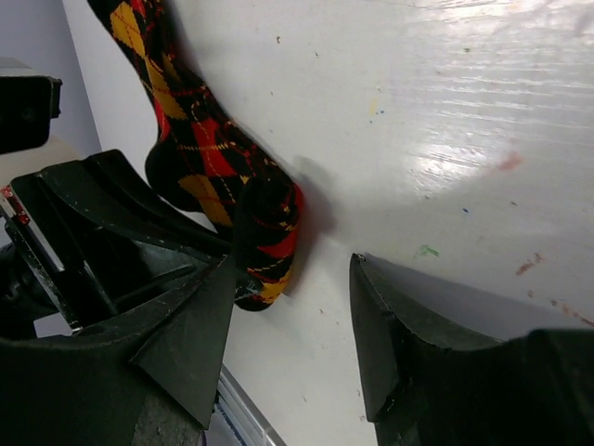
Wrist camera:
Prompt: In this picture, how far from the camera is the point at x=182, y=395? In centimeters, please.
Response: 9 centimeters

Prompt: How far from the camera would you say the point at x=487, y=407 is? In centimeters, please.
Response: 4 centimeters

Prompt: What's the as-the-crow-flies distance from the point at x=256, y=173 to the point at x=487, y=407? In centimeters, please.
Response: 15 centimeters

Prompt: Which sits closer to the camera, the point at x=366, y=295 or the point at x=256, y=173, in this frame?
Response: the point at x=366, y=295

